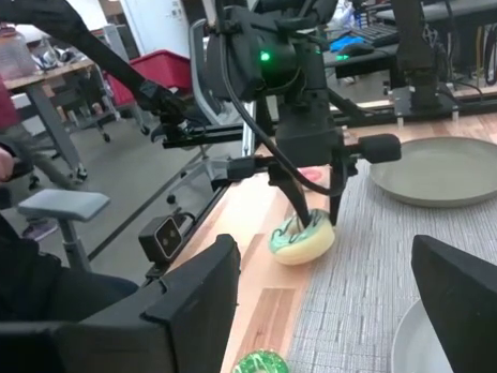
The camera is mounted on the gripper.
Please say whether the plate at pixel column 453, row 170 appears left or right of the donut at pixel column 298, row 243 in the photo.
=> right
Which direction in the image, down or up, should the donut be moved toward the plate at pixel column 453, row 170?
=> up
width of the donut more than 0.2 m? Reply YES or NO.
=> NO
